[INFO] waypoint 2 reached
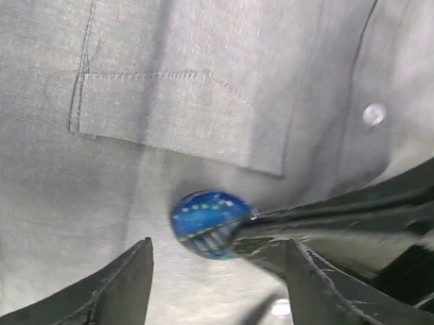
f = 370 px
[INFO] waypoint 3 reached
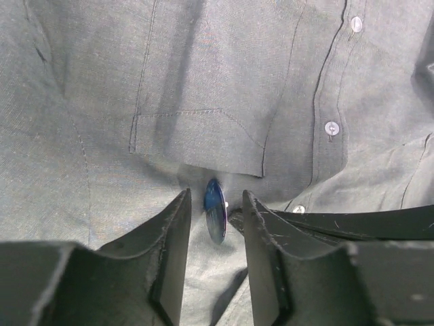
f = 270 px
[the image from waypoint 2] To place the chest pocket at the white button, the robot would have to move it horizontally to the right in the image.
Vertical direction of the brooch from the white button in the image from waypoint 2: down
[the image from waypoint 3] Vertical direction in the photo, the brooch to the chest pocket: up.
